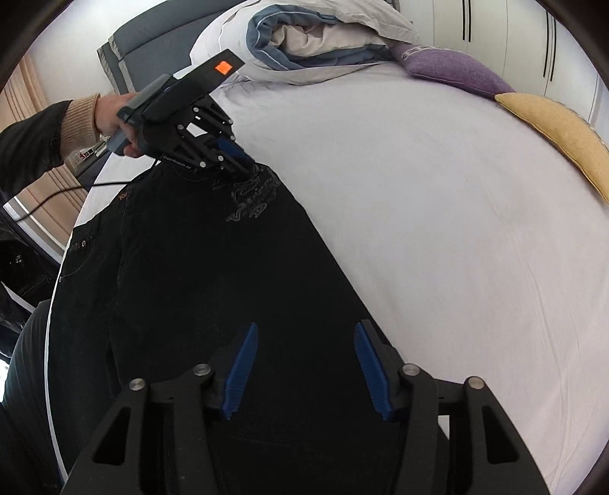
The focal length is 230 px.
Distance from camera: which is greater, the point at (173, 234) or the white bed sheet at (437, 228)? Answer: The point at (173, 234) sits farther back.
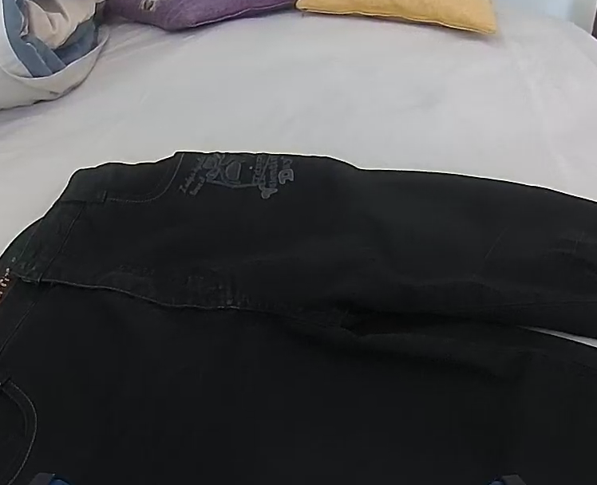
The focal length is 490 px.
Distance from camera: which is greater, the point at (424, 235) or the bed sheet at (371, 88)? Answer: The bed sheet at (371, 88) sits farther back.
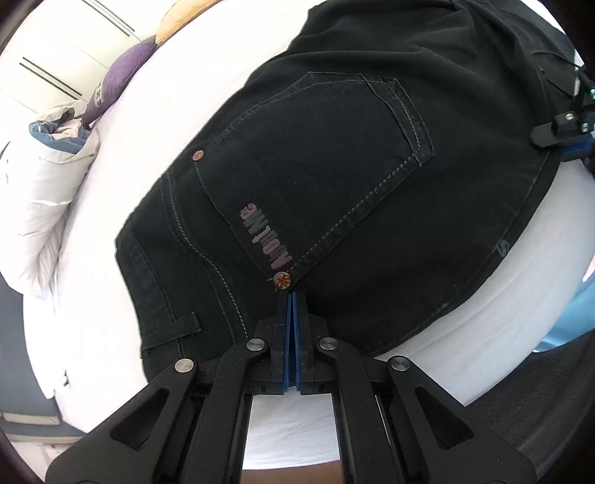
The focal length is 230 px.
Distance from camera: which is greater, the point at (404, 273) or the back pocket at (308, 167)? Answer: The back pocket at (308, 167) sits farther back.
